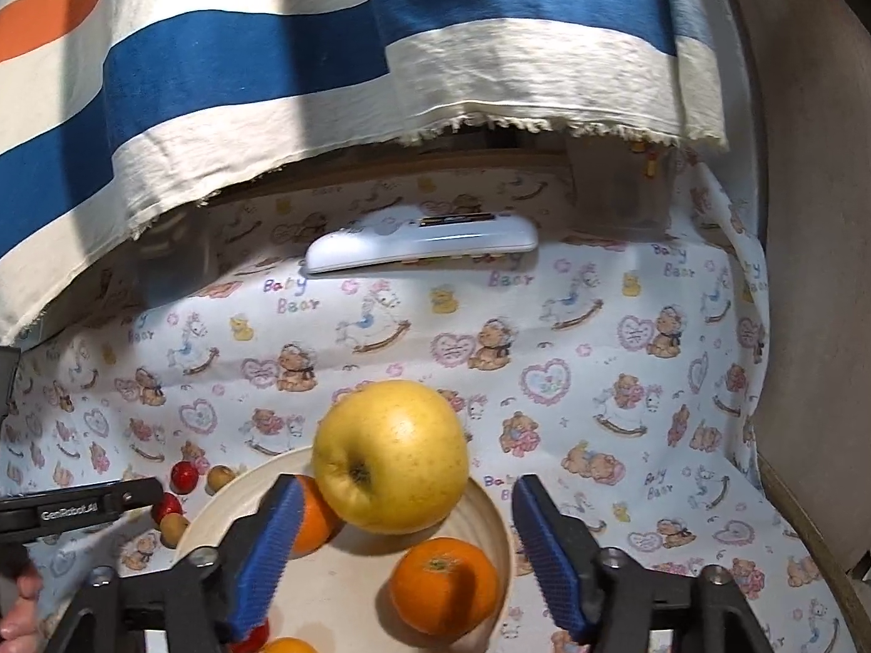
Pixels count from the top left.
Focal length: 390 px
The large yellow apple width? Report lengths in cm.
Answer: about 8.1 cm
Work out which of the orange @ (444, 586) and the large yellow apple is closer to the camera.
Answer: the orange
